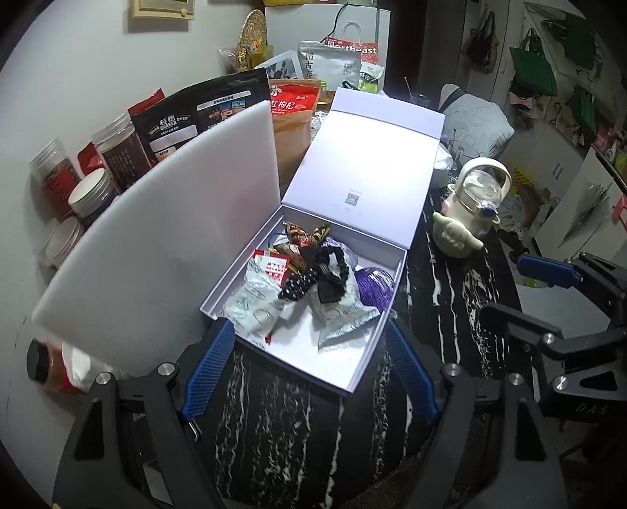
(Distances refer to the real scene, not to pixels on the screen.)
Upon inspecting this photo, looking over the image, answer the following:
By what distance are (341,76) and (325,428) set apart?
77.6 centimetres

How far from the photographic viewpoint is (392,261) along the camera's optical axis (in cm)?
38.8

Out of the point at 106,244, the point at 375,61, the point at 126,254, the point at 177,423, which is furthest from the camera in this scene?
the point at 375,61

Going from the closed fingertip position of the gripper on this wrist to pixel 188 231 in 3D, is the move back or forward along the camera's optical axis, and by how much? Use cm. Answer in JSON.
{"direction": "forward", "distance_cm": 10.6}

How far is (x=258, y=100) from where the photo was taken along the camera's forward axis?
330 mm

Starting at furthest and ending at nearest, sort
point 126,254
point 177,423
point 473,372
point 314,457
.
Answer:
point 473,372
point 314,457
point 126,254
point 177,423

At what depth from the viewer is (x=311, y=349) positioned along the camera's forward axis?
32.4 centimetres

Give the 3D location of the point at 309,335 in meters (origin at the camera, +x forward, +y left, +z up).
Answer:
(0.336, 0.002, -0.119)

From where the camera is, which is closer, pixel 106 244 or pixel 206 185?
pixel 106 244

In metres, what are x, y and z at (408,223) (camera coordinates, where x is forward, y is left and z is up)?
(0.361, -0.154, 0.046)

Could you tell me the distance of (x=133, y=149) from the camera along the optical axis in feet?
0.73

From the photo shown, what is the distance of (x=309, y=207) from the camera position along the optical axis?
15.80 inches

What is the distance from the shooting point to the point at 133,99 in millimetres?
277

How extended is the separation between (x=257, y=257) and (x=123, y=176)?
238 mm

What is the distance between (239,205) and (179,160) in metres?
0.12

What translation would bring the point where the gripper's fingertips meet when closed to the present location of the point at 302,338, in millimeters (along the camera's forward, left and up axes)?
(202, 11, -88)

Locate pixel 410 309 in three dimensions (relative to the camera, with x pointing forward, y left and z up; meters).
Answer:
(0.360, -0.161, -0.092)

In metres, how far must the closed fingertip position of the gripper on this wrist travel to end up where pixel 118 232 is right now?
0.17

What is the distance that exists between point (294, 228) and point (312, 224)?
0.04m

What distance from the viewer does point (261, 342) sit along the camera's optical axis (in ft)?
1.00

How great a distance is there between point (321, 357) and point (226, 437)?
0.18 m

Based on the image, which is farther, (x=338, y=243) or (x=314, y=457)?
(x=338, y=243)

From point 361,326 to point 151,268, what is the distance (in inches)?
11.29

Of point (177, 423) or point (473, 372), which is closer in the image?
point (177, 423)

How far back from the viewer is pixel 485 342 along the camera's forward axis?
31.2 cm

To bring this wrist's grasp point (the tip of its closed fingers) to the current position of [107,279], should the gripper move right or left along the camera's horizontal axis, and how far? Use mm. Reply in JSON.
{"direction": "left", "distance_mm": 176}

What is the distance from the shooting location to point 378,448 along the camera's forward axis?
235mm
